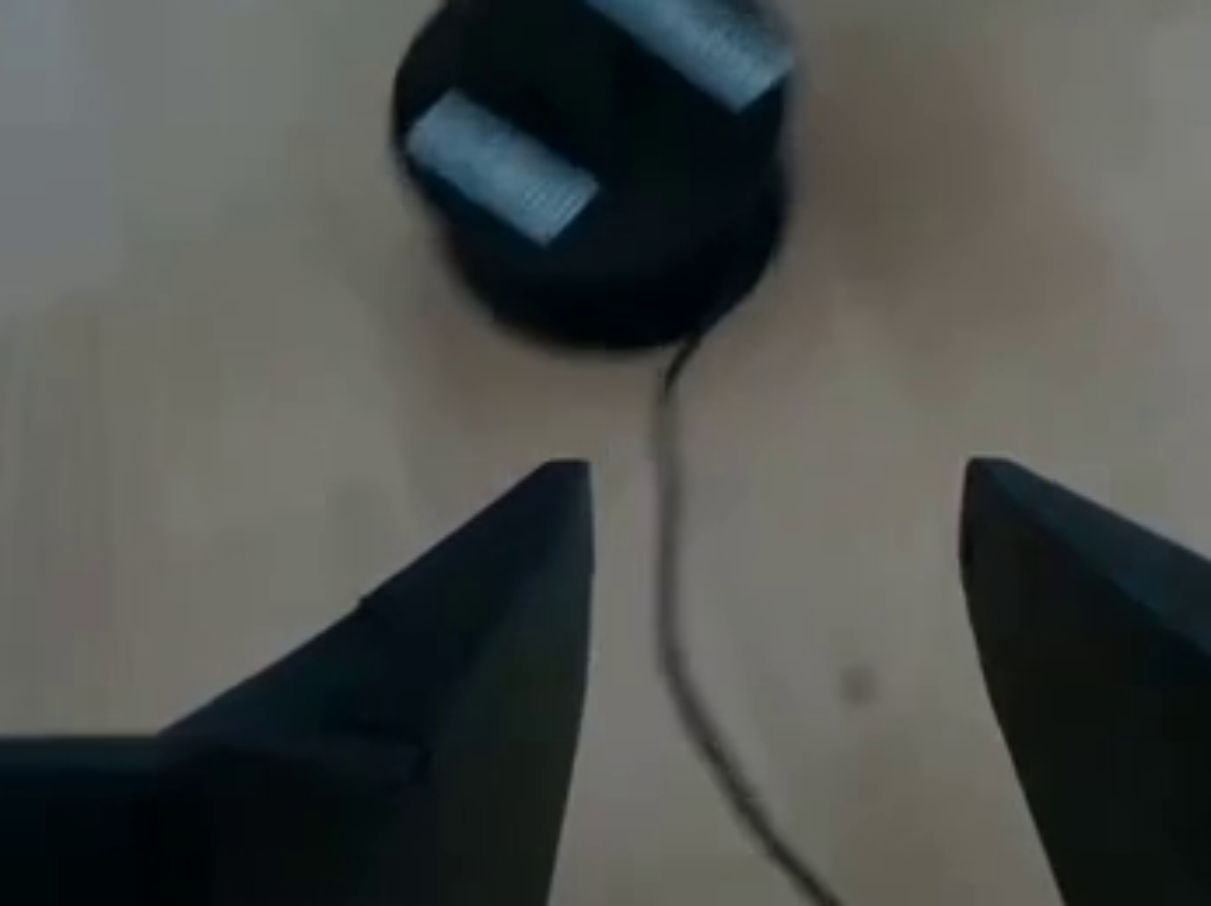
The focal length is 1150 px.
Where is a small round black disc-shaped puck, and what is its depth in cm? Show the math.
Position in the image: (596, 78)
Edges: (392, 128), (783, 156)
Span in pixels = sqrt((783 - 392)^2 + (156 - 128)^2) = 392 px
Actual span ≈ 6.4 cm
Distance from the camera = focal length * actual span / span in pixels = 1150 * 6.4 / 392 = 18.8 cm
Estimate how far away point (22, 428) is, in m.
0.213
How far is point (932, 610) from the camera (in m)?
0.187
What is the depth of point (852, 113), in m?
0.231
